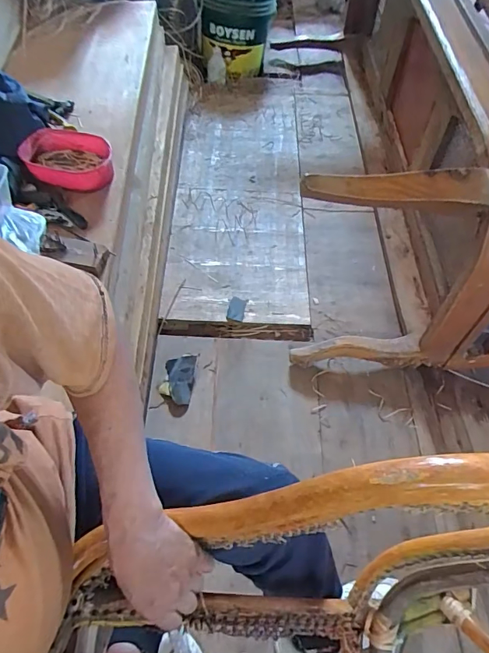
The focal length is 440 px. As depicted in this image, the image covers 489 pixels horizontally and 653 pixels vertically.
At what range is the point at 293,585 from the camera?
58.5 centimetres

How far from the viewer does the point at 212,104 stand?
1.610 metres

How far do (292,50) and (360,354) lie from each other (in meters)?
1.471

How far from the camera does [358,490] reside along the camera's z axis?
32.1cm

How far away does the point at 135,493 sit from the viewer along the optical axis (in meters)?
0.426

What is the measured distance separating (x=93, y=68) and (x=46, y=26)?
188mm

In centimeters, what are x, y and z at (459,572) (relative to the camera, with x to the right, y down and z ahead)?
(24.6, 28.1, 50.0)

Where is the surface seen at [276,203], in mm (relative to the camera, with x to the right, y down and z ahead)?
(99, -385, 1371)

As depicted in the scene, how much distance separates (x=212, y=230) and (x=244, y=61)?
859 millimetres

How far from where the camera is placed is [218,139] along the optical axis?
4.984ft

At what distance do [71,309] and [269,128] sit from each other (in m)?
1.440

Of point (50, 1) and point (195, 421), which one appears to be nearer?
point (195, 421)

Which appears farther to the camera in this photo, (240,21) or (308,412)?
(240,21)

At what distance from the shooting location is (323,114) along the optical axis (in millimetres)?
1631

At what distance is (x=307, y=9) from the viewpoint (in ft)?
7.171

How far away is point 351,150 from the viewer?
5.031ft

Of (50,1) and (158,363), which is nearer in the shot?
(158,363)

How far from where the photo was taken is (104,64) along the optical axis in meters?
1.181

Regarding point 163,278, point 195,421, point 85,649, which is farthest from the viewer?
point 163,278

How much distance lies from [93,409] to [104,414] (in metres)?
0.012

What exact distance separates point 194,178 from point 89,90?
1.257 feet

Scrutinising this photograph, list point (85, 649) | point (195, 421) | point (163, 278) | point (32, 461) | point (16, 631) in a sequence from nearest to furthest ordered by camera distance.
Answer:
point (16, 631) → point (32, 461) → point (85, 649) → point (195, 421) → point (163, 278)

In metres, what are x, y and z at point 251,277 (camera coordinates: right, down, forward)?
(0.020, -0.136, 1.202)
